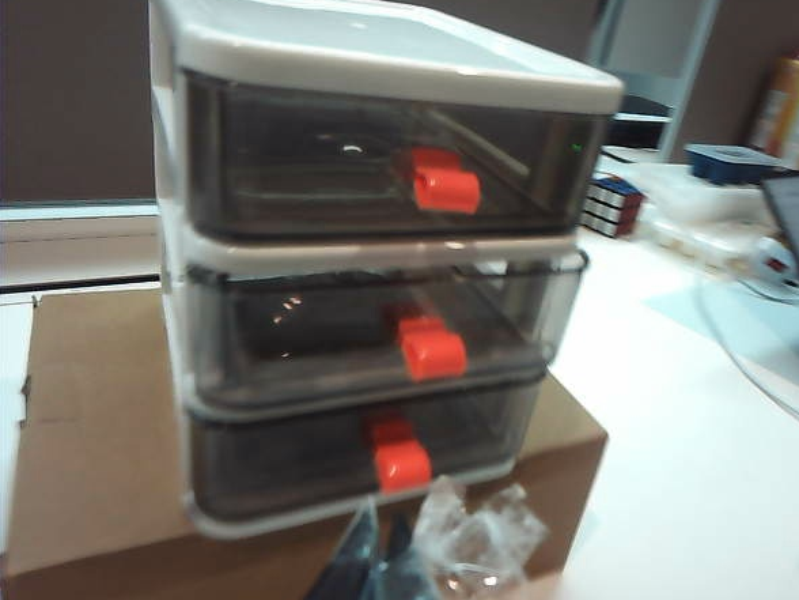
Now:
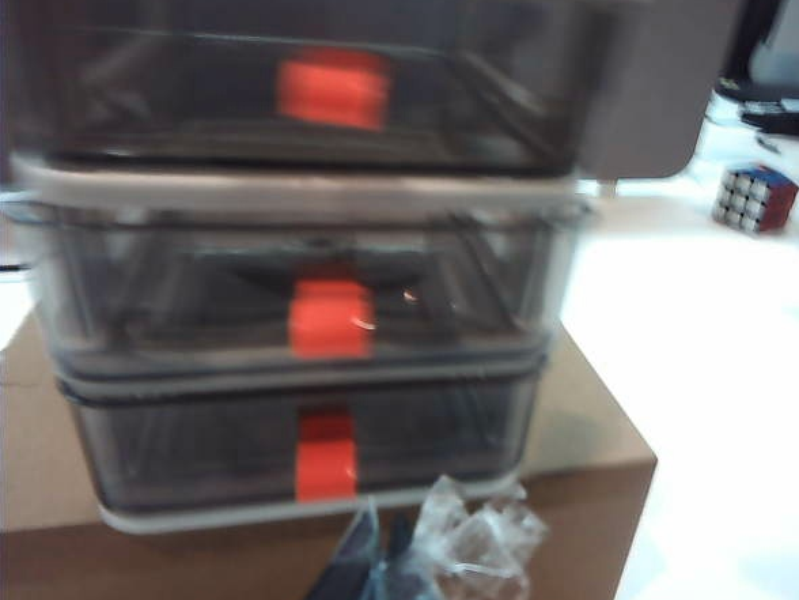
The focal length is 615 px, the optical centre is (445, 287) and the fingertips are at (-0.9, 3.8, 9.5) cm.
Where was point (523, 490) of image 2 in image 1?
[517, 470]
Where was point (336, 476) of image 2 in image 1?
[409, 470]
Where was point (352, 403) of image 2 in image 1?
[405, 412]
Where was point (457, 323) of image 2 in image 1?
[488, 344]
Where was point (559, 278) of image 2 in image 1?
[566, 308]
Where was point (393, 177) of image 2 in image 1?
[460, 239]
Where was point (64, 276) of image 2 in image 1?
[214, 327]
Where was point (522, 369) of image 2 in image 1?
[532, 376]
